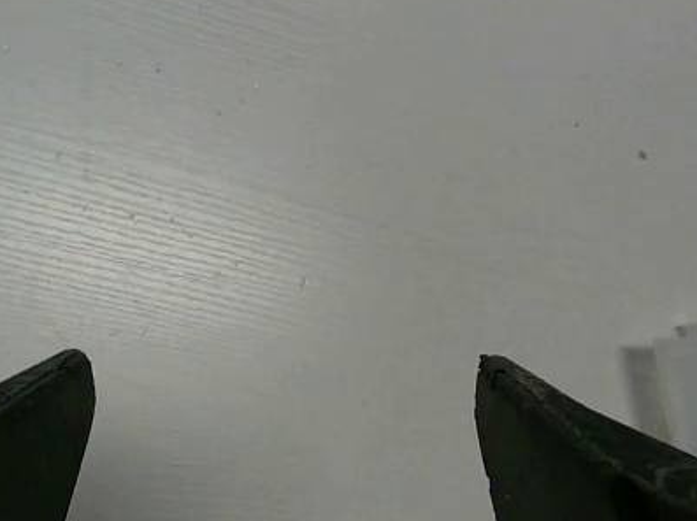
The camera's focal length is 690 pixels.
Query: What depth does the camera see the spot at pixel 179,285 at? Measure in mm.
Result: Roughly 324 millimeters.
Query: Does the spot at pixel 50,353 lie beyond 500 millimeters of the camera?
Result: No.
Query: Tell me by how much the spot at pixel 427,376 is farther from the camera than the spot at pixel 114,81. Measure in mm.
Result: Roughly 53 millimeters.
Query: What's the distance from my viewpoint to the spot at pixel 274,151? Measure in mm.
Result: Roughly 352 millimeters.
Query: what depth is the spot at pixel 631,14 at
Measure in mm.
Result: Roughly 470 millimeters.
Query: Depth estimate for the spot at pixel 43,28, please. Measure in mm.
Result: Roughly 310 millimeters.
